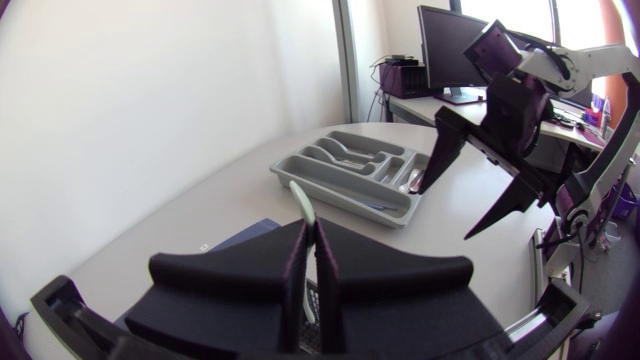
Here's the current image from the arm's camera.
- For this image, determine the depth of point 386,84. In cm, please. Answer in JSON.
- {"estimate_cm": 129.7}
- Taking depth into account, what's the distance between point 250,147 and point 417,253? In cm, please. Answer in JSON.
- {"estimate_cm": 68.3}
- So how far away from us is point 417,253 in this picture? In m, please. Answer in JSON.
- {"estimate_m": 0.343}
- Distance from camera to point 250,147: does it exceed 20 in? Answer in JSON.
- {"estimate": true}
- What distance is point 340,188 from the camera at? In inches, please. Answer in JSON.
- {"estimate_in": 21.3}
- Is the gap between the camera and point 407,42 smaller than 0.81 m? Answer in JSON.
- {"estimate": false}
